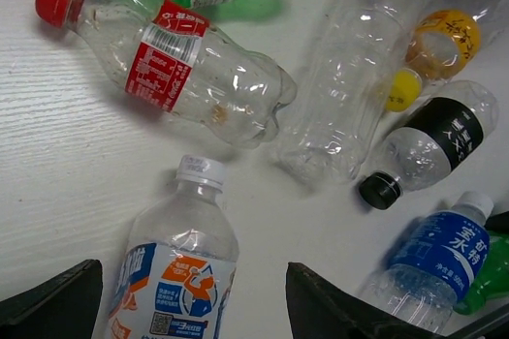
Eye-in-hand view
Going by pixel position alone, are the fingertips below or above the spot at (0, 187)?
below
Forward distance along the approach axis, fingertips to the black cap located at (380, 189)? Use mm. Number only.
151
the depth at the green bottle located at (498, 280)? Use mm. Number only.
388
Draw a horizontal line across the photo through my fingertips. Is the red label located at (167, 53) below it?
no
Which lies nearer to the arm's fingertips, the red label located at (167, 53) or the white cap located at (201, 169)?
white cap
